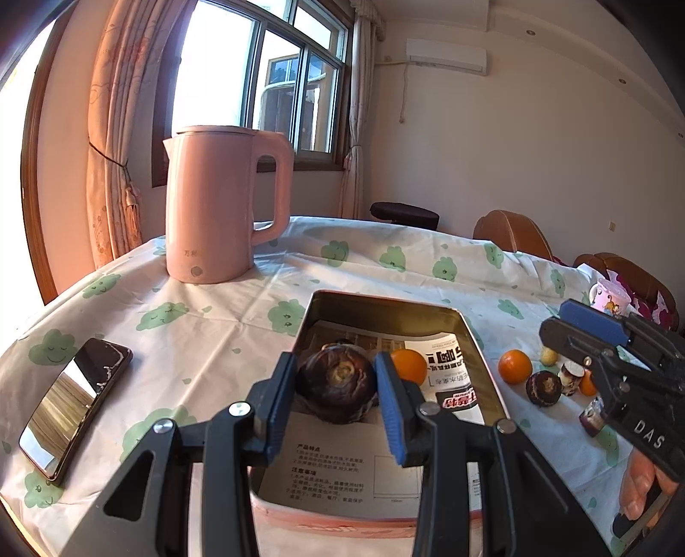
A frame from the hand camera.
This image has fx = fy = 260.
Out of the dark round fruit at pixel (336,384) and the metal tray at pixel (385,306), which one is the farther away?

The metal tray.

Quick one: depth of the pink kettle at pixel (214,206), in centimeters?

About 29.9 cm.

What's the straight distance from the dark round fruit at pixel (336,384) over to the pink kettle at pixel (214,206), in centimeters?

About 28.9 cm.

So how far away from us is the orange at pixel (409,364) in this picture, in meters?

About 0.193 m.

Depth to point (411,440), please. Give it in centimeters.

About 6.8 cm.

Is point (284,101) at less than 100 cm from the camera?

No.

